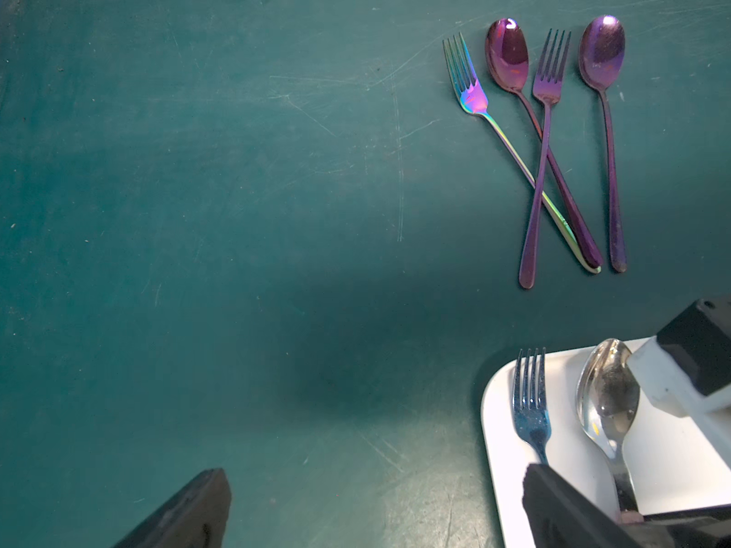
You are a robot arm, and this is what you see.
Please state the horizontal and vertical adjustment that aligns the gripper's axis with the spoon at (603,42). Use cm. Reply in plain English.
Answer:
The offset is 18.7 centimeters to the right and 13.9 centimeters up.
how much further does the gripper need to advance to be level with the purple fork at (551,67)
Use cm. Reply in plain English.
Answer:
Something like 25.2 centimeters.
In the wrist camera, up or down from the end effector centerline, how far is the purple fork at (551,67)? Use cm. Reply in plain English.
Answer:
12.3 centimeters up relative to the gripper axis.
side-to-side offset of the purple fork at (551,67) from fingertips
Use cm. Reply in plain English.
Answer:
15.0 centimeters to the right, roughly.
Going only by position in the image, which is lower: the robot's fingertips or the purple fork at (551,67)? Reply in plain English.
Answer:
The robot's fingertips are lower in the image.
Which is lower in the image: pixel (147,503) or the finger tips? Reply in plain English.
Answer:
In the image, pixel (147,503) appears lower than the finger tips.
